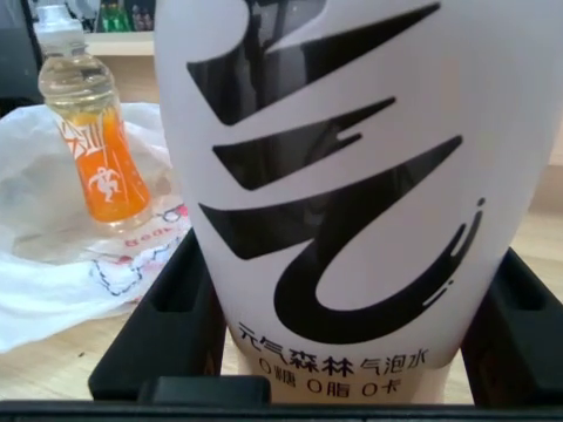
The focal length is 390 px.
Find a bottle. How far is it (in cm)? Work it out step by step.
Pixel: (76, 80)
Edges: (59, 128), (119, 104)
Size in the image = sqrt((119 - 59)^2 + (128 - 104)^2) = 65 px
Real size ≈ 6.3 cm
Depth = focal length * real size / size in the image = 390 * 6.3 / 65 = 37.8 cm
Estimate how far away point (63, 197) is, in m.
0.472
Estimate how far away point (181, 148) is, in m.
0.065
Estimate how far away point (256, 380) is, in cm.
6.4
